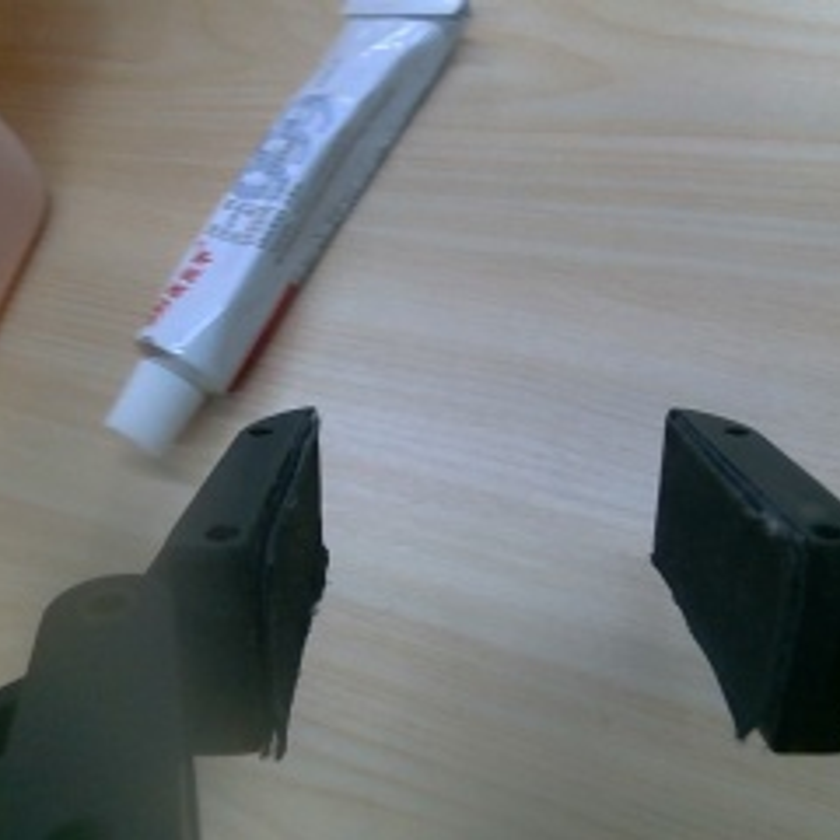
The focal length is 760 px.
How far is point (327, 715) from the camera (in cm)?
14.4
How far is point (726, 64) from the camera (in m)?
0.173
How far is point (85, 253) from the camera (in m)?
0.193
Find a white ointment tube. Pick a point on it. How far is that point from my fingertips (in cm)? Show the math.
Where the fingertips would meet: at (486, 463), depth ≈ 11.2 cm
White ointment tube: at (288, 194), depth ≈ 16.9 cm
Forward = object depth - fingertip depth = 16.9 - 11.2 = 5.7 cm
Right of the fingertips ≈ -3.9 cm
Down from the fingertips ≈ -5.7 cm
Total distance = √(forward² + right² + down²) = √(5.7² + (-3.9)² + (-5.7)²) = 9.0 cm
